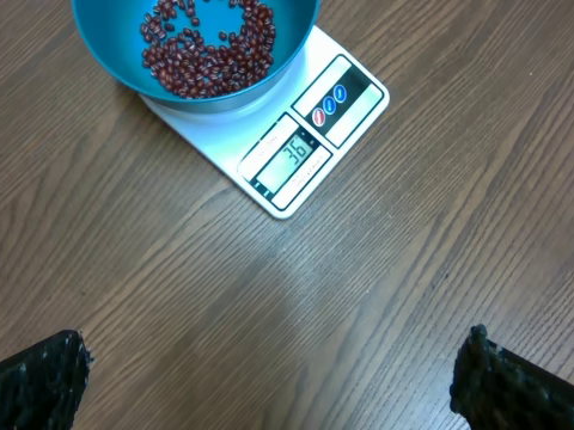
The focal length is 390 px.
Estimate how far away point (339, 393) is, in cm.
32.4
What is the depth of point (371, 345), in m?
0.330
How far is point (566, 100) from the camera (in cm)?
36.3
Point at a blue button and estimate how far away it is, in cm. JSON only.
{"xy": [340, 91], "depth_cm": 34.0}
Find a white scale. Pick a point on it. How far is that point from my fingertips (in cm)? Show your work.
Where the fingertips would meet: at (272, 353), depth: about 9.5 cm
White scale: at (276, 142), depth: about 33.1 cm
Ahead = object depth - fingertip depth = 33.1 - 9.5 = 23.6 cm
Right of the fingertips: about 0.1 cm
Down from the fingertips: about -9.6 cm
Straight-line distance = sqrt(ahead^2 + right^2 + down^2) = sqrt(23.6^2 + 0.1^2 + (-9.6)^2) = 25.5 cm
